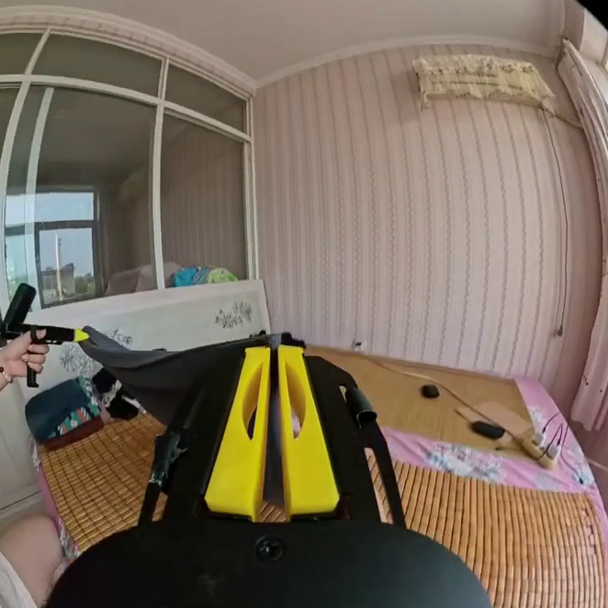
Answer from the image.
Where along the depth axis is the surface at [383, 302], counting from the camera in feet? Just the number.
Answer: 6.6
Work out how far the surface at [303, 125] is from the surface at [302, 209]. I need it in feet. Just the number.
Answer: 2.6
How far does the camera sit from the surface at [249, 233] in feet? Just the number.
Answer: 7.8
How long would a straight line from the surface at [390, 304] to the surface at [249, 233] be in feet? Just the number.
Answer: 4.7
